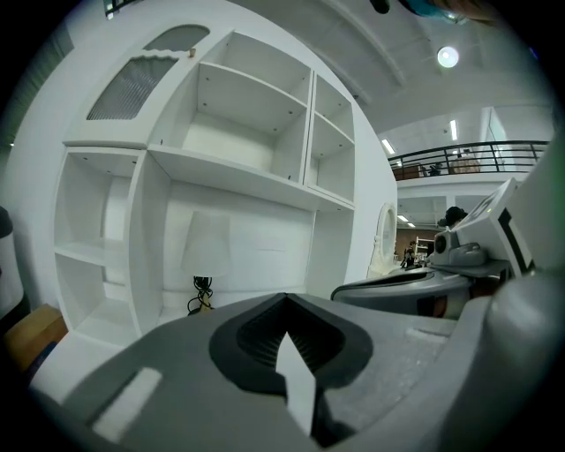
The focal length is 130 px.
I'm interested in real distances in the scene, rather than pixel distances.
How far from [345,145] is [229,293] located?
2.771ft

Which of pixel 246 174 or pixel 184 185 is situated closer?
pixel 246 174

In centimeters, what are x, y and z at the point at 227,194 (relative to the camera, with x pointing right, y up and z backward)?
(-22.4, 13.2, -49.7)

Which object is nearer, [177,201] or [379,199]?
[177,201]

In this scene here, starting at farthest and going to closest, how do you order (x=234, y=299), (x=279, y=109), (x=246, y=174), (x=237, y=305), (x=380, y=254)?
(x=380, y=254)
(x=234, y=299)
(x=279, y=109)
(x=246, y=174)
(x=237, y=305)

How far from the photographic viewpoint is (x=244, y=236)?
1.775 ft

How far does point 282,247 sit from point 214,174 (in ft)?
1.434

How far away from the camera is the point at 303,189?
0.377m

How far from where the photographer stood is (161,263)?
0.366 m

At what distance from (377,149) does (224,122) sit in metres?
1.583

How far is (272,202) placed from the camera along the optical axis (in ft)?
1.964

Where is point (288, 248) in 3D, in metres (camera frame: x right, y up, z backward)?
(0.022, -0.103, -0.655)

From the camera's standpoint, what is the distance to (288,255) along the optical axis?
2.154 feet

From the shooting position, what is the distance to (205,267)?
311 mm

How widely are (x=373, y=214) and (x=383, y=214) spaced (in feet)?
0.699

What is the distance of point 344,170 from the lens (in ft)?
1.829

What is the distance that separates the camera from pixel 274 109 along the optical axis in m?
0.396

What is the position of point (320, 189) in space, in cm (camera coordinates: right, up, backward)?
(11.9, 12.4, -41.1)

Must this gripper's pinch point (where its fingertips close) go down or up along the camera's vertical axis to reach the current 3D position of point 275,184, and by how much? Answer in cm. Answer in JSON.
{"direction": "up", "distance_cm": 17.5}

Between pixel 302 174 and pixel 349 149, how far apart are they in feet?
1.206

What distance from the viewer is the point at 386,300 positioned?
0.071 m

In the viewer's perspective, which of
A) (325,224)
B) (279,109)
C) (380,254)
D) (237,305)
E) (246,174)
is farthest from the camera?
(380,254)

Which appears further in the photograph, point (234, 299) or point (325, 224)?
point (325, 224)

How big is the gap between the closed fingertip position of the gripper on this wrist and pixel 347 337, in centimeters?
7.0

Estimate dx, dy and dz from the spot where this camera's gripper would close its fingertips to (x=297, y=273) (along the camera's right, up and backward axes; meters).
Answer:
(0.063, -0.190, -0.582)

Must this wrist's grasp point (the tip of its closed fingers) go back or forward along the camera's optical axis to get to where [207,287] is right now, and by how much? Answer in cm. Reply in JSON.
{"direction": "forward", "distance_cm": 25.8}

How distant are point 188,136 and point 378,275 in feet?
5.306
